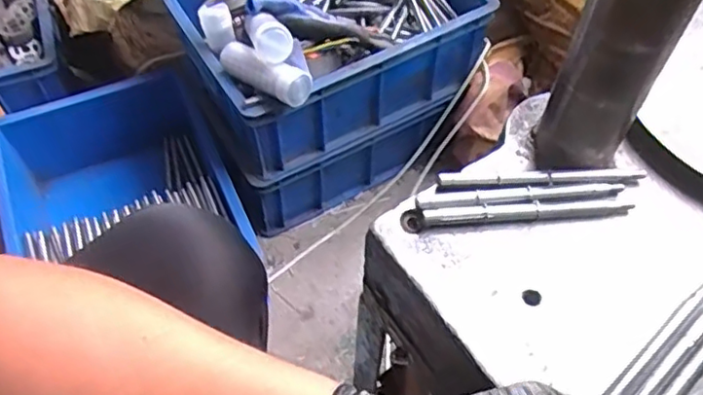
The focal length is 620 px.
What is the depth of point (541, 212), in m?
0.47
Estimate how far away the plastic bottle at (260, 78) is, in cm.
76.1
